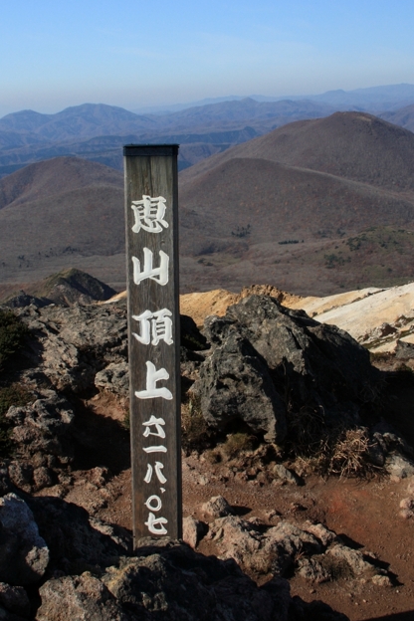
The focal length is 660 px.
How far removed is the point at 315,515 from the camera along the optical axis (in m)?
7.81

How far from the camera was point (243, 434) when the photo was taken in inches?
342

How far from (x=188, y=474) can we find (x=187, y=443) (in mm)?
420

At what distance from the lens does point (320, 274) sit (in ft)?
245

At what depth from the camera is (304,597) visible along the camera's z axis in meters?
6.32

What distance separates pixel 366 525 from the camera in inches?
301

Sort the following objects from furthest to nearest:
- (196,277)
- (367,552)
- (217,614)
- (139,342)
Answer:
(196,277)
(367,552)
(139,342)
(217,614)

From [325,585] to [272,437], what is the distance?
2.21 meters

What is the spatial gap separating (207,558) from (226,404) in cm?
370

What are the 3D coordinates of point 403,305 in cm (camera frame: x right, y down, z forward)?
(849, -27, 2930)

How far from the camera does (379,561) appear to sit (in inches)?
277

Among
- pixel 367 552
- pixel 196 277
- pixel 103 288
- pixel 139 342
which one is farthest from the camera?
pixel 196 277

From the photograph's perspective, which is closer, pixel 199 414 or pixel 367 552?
pixel 367 552

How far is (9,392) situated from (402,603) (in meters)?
5.34

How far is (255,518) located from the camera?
7594 mm

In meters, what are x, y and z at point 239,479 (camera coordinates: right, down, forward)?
(0.39, 2.08, 8.37)

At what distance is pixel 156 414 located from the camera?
17.7ft

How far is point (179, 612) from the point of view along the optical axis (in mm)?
3700

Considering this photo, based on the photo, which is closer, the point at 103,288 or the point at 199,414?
the point at 199,414

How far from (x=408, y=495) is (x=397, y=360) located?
5097 mm

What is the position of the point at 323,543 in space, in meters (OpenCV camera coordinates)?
(1.19, 2.40, 7.09)

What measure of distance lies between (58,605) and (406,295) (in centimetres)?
2874
